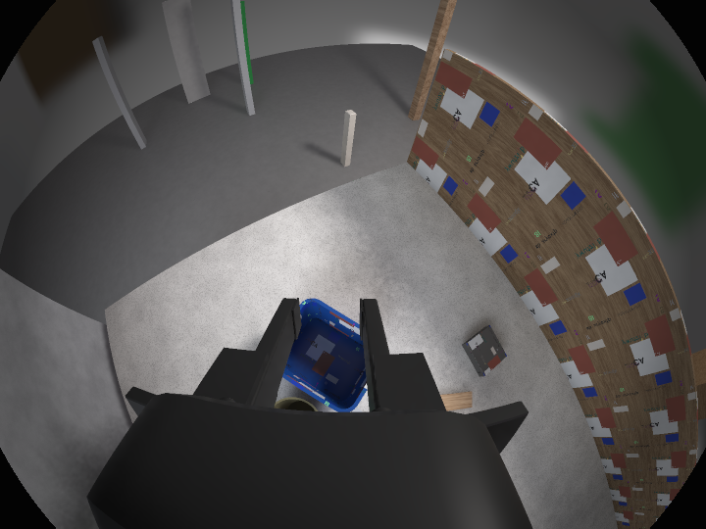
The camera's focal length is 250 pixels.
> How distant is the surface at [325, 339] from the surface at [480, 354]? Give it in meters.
around 0.310 m
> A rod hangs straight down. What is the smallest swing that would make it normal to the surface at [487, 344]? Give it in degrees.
around 0°
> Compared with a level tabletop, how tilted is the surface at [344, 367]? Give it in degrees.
around 0°
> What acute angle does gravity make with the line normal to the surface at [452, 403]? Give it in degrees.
around 0°
